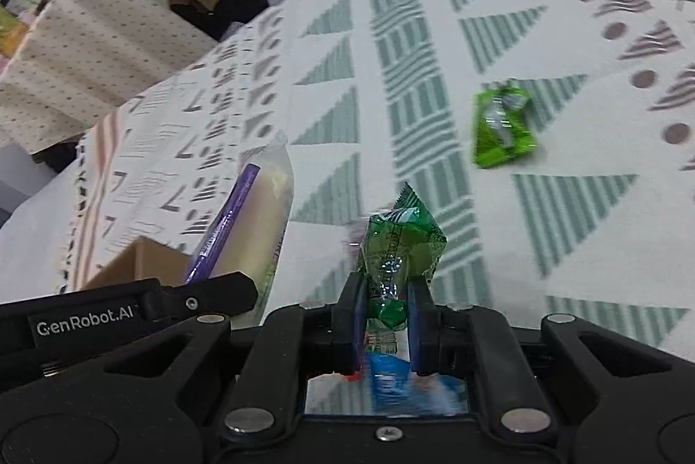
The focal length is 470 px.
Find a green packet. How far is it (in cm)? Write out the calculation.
Pixel: (405, 240)
Opposite edges: (365, 236), (432, 277)
Span in the image = sqrt((432 - 365)**2 + (277 - 236)**2) = 79 px
Real span ~ 2.4 cm
Depth = focal length * real span / span in the image = 470 * 2.4 / 79 = 14.3 cm
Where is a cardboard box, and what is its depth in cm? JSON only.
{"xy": [146, 257], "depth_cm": 30.3}
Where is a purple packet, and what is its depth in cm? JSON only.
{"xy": [202, 263], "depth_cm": 19.7}
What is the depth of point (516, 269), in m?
0.256
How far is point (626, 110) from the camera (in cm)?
26.3
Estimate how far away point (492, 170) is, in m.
0.300
